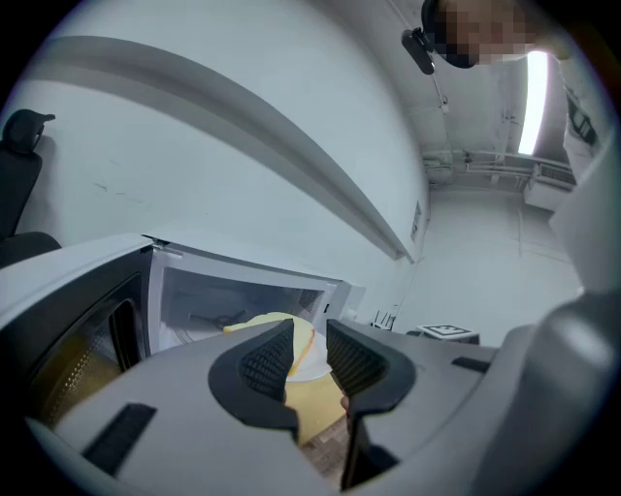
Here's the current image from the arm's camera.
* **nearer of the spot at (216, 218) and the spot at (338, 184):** The spot at (216, 218)
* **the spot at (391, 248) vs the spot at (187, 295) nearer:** The spot at (187, 295)
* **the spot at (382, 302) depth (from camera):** 191.8 centimetres
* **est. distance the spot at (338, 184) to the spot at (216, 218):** 72.6 centimetres
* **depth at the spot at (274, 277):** 22.8 centimetres
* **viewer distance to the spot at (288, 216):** 76.2 centimetres
